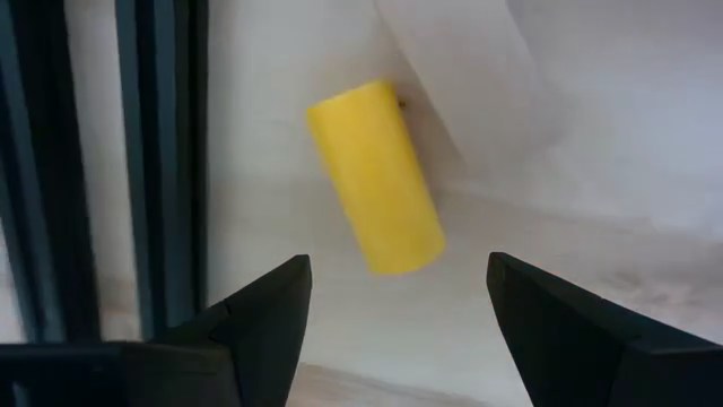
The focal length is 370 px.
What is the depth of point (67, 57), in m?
0.139
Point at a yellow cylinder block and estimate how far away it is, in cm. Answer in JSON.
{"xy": [357, 126], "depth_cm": 11.4}
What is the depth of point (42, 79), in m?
0.136
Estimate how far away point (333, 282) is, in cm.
16.1
